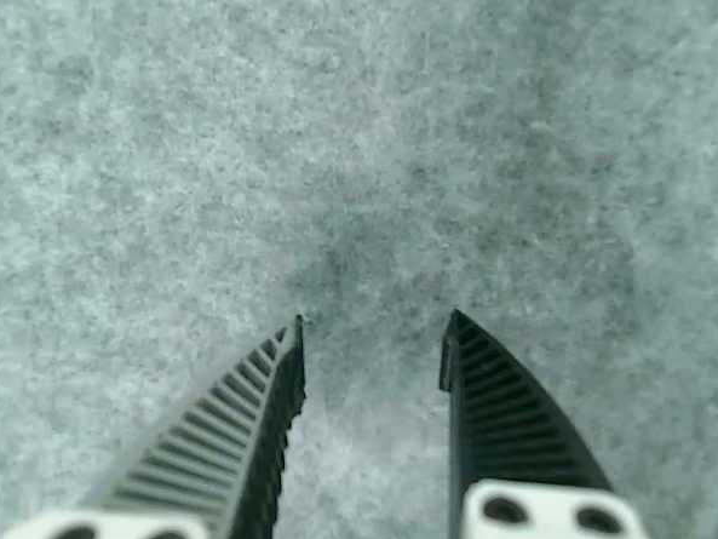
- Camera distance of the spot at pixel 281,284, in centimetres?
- approx. 13.3 centimetres
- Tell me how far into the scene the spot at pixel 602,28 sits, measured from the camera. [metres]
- approx. 0.130 metres
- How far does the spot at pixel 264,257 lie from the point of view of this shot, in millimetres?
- approx. 131 millimetres
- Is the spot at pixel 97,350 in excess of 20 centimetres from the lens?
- no
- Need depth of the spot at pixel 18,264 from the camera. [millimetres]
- approx. 127 millimetres
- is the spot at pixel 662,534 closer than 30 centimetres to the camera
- yes
